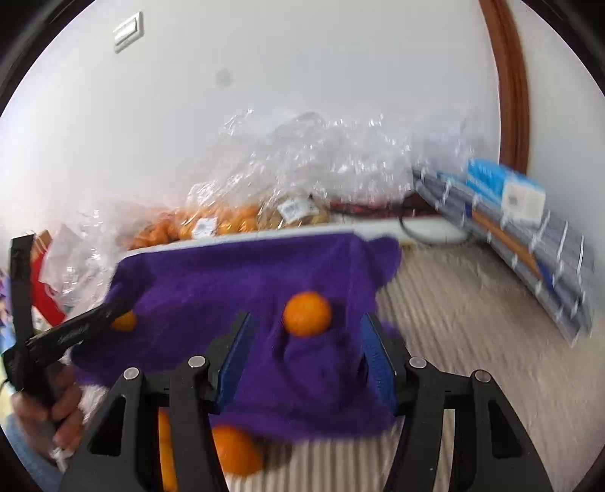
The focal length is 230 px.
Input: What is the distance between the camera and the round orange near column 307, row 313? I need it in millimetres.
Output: Around 186 mm
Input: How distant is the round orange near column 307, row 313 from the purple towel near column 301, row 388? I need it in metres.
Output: Around 0.06 m
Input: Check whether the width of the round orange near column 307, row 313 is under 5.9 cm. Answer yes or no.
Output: Yes
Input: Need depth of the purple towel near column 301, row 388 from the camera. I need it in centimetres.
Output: Around 16 cm
